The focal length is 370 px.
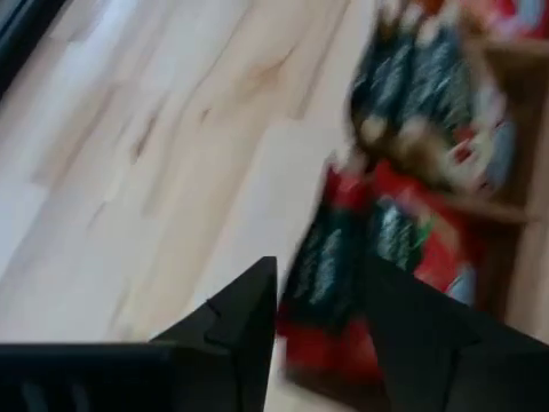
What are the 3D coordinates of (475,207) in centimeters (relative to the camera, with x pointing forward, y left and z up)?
(13.7, -7.6, -0.1)

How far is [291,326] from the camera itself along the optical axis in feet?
0.386

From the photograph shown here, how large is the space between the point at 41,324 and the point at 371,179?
21.3 centimetres

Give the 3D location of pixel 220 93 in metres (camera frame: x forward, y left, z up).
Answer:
(0.249, 0.036, 0.075)

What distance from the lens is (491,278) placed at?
0.140 meters

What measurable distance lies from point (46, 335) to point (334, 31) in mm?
259

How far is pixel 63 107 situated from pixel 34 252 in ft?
0.365

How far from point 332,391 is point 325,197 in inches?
2.54

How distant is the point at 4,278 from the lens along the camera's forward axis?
0.243 meters

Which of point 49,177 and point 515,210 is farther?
point 49,177

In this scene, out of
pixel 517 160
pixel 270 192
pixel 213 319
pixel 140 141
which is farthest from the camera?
pixel 140 141

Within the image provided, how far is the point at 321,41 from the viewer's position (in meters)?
0.242

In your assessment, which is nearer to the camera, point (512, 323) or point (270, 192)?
point (512, 323)

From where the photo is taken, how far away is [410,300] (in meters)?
0.074

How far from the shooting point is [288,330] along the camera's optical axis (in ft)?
0.387

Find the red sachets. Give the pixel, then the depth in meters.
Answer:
[411,240], 0.129 meters

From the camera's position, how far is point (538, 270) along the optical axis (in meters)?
0.124

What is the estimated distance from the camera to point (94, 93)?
0.915ft
